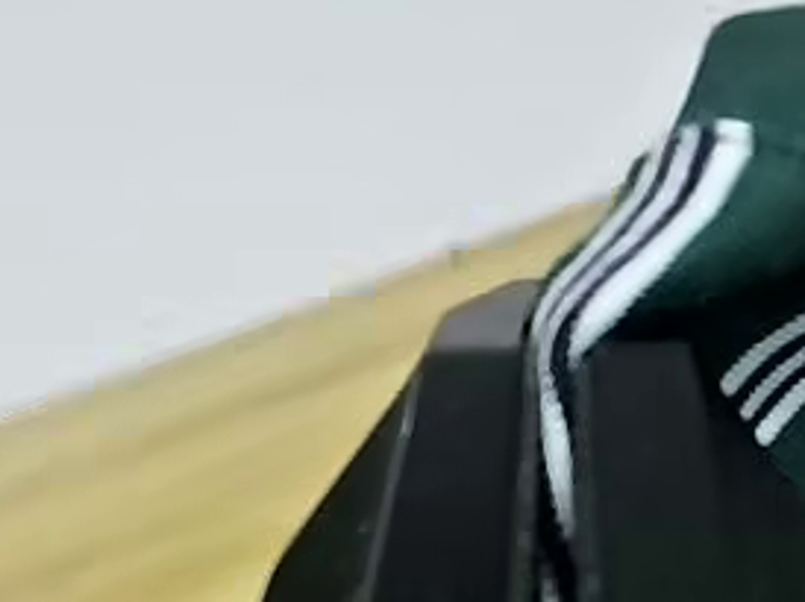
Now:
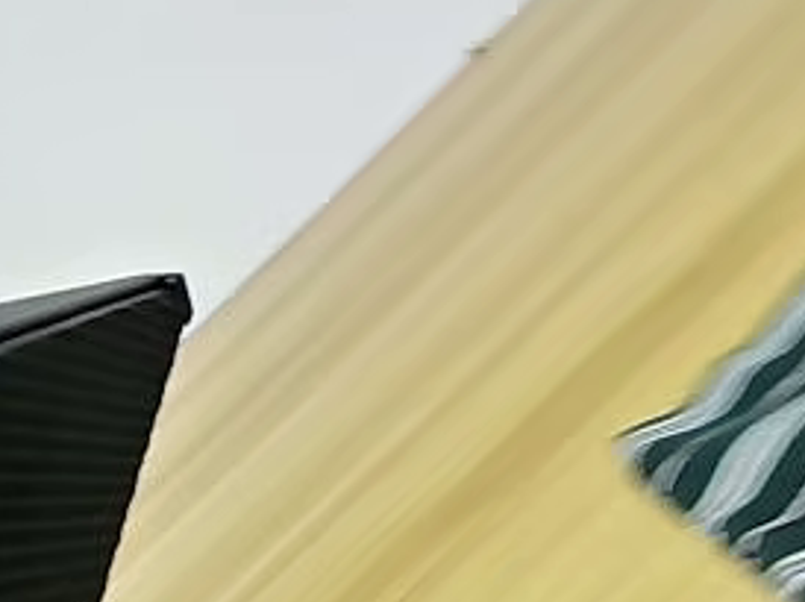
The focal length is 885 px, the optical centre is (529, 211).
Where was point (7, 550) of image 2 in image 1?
on the gripper
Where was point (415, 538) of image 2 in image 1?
out of view
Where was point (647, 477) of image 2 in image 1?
out of view
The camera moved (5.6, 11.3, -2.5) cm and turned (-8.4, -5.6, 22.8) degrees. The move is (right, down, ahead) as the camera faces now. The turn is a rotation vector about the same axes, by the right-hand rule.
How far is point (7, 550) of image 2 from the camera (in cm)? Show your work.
In image 1: it moves with the camera, so can't triangulate
Depth by eye ≈ 6.7 cm
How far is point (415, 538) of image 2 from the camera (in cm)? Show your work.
In image 1: out of view, so can't triangulate
Depth by eye ≈ 33.2 cm
